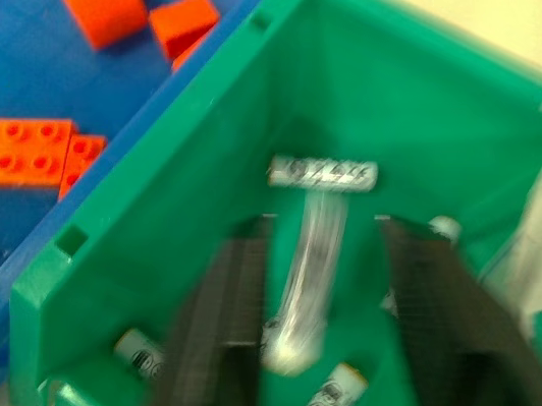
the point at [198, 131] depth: 4.7 inches
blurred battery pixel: [305, 283]
